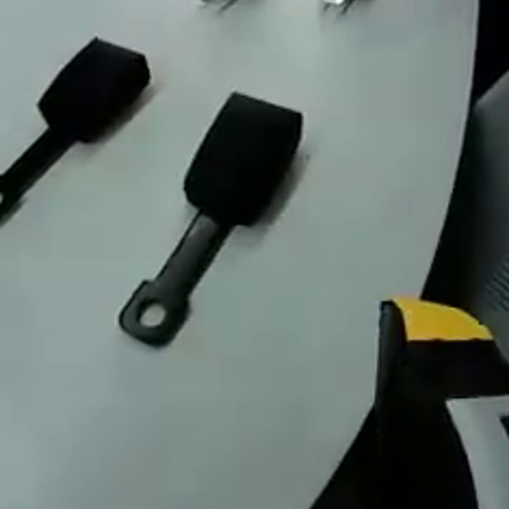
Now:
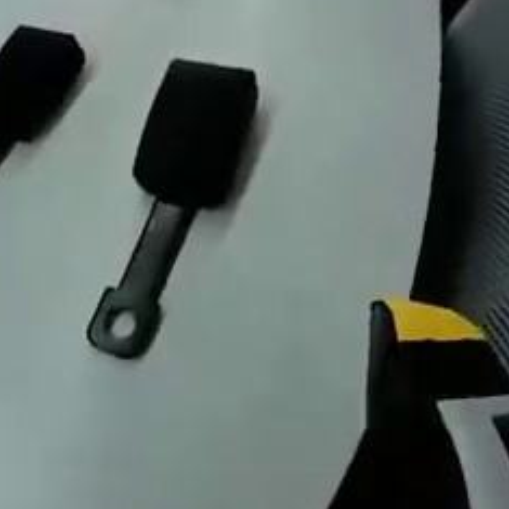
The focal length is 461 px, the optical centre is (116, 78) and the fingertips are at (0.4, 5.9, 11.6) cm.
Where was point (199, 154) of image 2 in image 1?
[244, 179]
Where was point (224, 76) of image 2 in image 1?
[275, 114]
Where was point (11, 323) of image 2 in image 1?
[48, 301]
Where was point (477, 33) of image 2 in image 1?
[501, 112]
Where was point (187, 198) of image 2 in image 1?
[226, 215]
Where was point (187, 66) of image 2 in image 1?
[244, 99]
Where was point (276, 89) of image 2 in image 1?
[315, 136]
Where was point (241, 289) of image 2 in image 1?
[263, 298]
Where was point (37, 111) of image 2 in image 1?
[100, 117]
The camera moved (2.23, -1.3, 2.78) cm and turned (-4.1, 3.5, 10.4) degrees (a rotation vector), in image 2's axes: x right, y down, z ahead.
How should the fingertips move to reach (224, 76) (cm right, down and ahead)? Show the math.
In image 1: (275, 114)
Lens distortion: too large to triangulate
Depth ~ 22.7 cm
Right of the camera = (x - centre x) * depth / focal length = (224 - 116) * 22.7 / 461 = 5.3 cm
Down from the camera = (y - centre y) * depth / focal length = (76 - 78) * 22.7 / 461 = -0.1 cm
Offset = (right, down, depth) - fingertips = (5.3, -0.1, 22.7) - (0.4, 5.9, 11.6) = (4.9, -6.0, 11.1) cm
Between the fingers? no
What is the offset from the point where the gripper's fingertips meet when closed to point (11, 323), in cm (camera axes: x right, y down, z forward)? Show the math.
In image 1: (48, 301)
Lens distortion: too large to triangulate
Depth ~ 20.0 cm
Right of the camera ~ -5.2 cm
Down from the camera ~ 12.1 cm
Offset = (right, down, depth) - fingertips = (-5.2, 12.1, 20.0) - (0.4, 5.9, 11.6) = (-5.6, 6.2, 8.4) cm
Between the fingers? no
